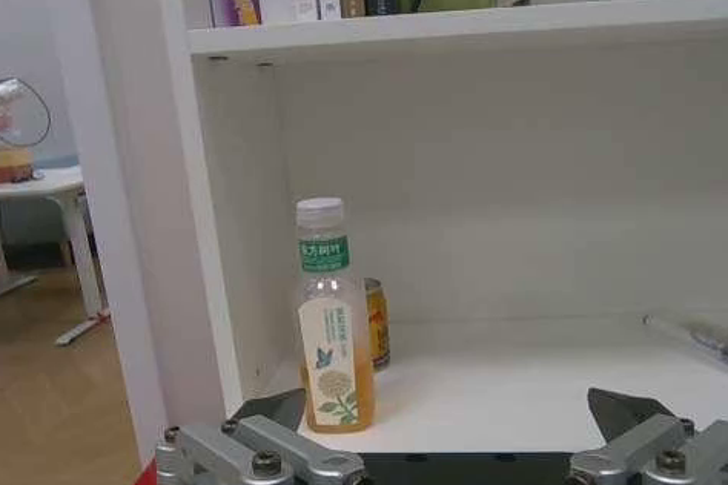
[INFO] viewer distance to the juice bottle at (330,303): 50 centimetres
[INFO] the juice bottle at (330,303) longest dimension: 20 centimetres
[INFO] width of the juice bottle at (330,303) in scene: 6 centimetres
